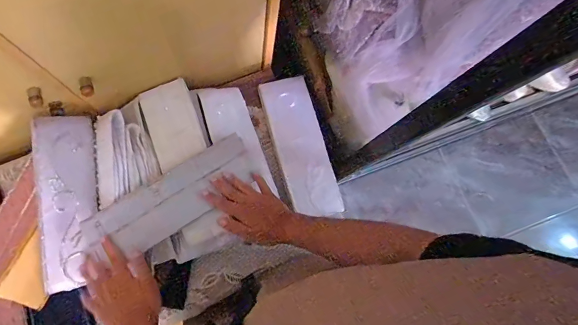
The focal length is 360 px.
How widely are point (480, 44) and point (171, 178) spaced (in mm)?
510

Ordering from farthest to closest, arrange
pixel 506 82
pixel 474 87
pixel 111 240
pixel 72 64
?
pixel 72 64 > pixel 111 240 > pixel 474 87 > pixel 506 82

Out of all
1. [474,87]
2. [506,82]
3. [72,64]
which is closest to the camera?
[506,82]

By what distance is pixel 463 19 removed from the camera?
0.519 m

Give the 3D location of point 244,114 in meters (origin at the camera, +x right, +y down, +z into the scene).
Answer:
(-0.091, -0.096, 0.695)

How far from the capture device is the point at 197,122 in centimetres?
64.0

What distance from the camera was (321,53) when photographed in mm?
695

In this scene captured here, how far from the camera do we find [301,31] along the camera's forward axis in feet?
2.242

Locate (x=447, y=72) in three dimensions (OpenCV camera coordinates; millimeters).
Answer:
(257, -149, 615)

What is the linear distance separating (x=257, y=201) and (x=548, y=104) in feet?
1.321

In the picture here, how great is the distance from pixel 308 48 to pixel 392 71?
162 mm

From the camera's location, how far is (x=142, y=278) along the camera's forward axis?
520mm

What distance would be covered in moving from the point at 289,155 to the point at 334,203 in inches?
4.78

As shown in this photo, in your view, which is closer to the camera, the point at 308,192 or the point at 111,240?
the point at 111,240

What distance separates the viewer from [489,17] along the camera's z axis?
0.483 meters

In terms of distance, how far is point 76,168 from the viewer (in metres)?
0.585

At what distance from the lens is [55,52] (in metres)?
0.600

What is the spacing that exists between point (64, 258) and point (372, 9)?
0.646 meters

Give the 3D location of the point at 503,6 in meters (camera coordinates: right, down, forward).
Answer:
(0.254, -0.189, 0.452)

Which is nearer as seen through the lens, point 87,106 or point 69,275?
point 69,275

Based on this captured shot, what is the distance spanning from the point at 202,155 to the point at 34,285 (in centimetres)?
36.2

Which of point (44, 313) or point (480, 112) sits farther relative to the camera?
point (44, 313)

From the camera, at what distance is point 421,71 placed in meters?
0.645
